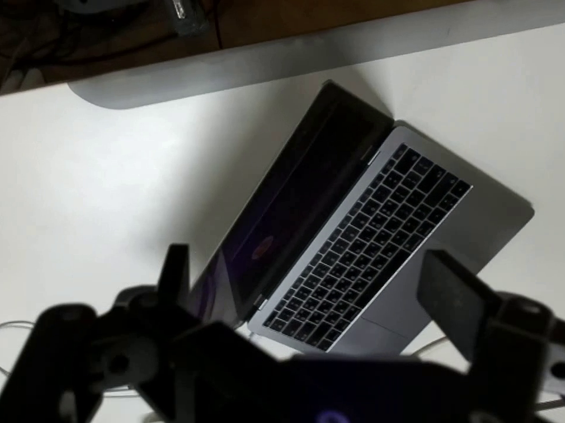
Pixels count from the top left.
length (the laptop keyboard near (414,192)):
279mm
